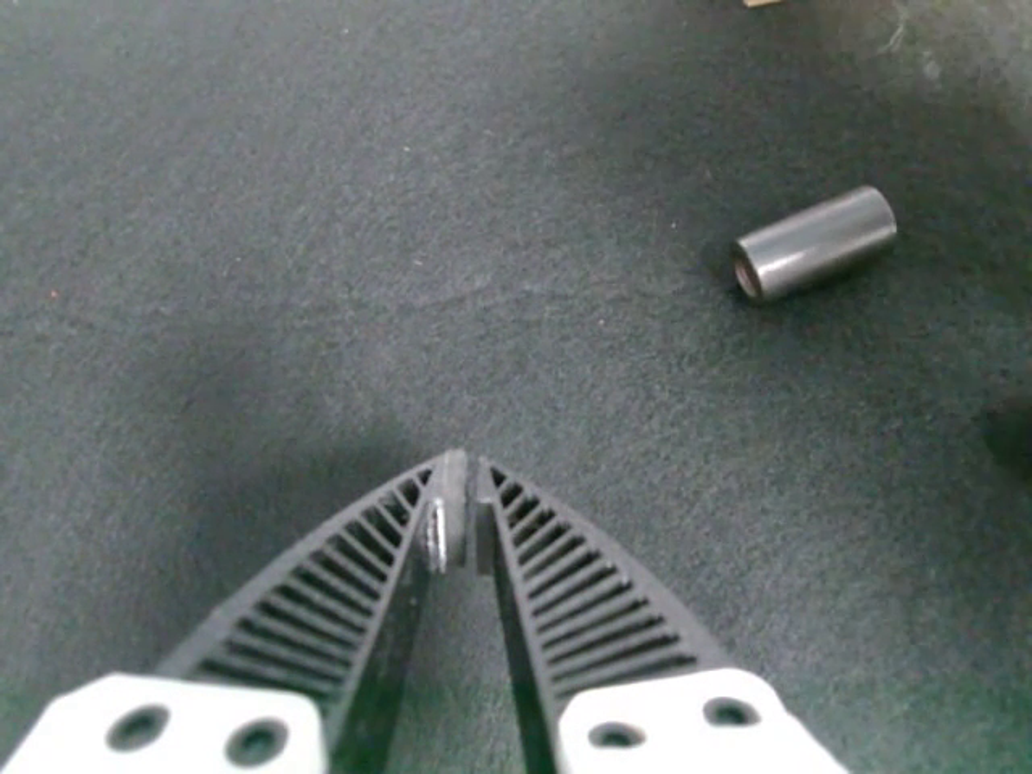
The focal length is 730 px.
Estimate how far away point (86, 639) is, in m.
0.19
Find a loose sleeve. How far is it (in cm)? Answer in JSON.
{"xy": [815, 242], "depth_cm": 17.1}
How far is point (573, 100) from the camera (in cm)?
22.3
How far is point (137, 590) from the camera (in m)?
0.19
